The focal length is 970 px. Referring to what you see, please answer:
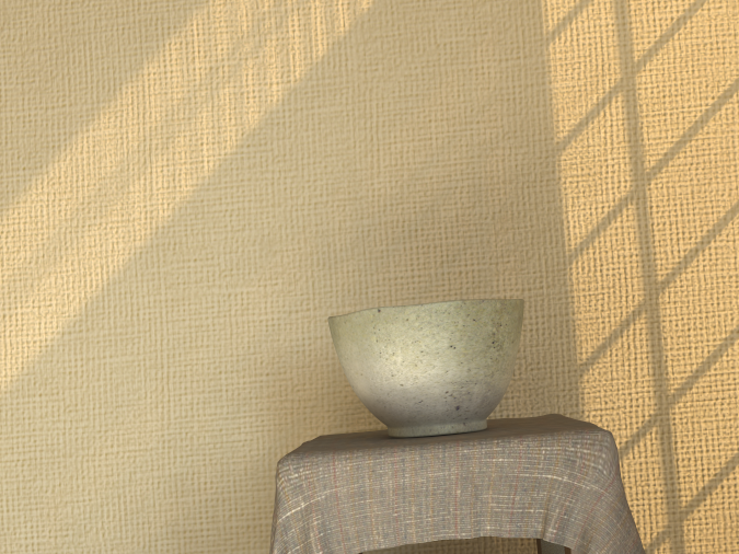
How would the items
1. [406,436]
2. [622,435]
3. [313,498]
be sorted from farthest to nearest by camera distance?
1. [622,435]
2. [406,436]
3. [313,498]

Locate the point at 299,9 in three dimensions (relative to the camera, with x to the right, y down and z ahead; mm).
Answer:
(-161, -613, 2265)

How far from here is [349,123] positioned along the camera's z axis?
223 cm

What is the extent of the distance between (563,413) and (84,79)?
133 centimetres

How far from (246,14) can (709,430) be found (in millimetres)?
1404

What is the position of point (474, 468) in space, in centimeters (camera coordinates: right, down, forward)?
(16, 29, 149)

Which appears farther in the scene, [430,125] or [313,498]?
[430,125]

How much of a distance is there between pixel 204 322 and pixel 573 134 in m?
0.94

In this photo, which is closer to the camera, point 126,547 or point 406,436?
point 406,436

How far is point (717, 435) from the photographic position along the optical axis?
2118 mm

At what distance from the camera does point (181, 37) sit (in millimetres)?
2273

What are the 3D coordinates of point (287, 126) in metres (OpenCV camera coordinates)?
(-0.19, -0.34, 2.24)

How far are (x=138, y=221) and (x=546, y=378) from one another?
993mm

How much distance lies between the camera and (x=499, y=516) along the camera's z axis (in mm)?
1477

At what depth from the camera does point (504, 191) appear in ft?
7.21

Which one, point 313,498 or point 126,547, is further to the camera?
point 126,547

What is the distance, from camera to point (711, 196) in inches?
85.5

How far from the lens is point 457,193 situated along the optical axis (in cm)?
220

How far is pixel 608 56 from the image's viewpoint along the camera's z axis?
2214 millimetres

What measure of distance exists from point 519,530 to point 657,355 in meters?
0.81

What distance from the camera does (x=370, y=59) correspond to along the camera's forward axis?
2.25 metres

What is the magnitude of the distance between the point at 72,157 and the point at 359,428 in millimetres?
910

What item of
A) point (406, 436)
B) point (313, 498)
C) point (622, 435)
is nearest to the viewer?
point (313, 498)
